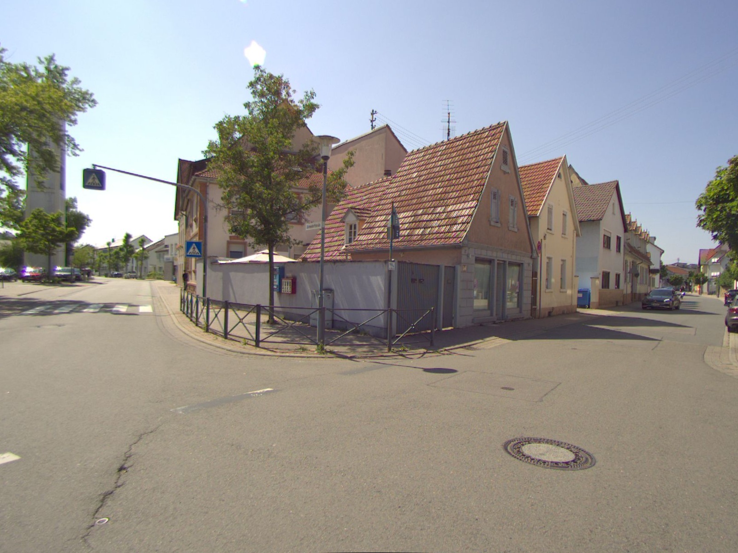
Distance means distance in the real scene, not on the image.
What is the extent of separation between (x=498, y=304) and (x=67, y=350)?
14475 mm

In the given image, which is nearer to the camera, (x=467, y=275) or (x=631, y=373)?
(x=631, y=373)

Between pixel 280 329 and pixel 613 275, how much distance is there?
3293 cm

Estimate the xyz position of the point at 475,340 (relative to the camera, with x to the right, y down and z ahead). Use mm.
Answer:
(2998, 1717, 12620)

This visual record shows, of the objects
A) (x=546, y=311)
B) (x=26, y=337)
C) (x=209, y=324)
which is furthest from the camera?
(x=546, y=311)

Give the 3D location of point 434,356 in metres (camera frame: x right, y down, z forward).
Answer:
(1.36, 1.61, 9.45)

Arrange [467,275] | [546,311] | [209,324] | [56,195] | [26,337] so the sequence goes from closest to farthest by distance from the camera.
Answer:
1. [26,337]
2. [209,324]
3. [467,275]
4. [546,311]
5. [56,195]

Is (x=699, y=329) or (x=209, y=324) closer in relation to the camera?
(x=209, y=324)

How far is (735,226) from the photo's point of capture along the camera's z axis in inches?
448

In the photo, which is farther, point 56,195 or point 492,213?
point 56,195

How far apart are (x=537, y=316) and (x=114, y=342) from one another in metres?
16.2

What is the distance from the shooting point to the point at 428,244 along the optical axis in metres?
16.2

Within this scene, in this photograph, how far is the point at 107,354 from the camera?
881cm

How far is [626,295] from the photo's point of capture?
4204 cm

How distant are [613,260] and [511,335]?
87.9 feet

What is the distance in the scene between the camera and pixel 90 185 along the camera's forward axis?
20.4m

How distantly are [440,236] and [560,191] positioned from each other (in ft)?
37.9

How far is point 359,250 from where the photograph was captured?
19610mm

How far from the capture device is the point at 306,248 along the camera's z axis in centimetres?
2485

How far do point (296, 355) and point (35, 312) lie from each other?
12490 millimetres

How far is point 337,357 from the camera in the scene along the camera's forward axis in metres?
9.44

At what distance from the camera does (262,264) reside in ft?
58.0

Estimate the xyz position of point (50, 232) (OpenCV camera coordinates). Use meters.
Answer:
(-33.46, -4.40, 48.56)
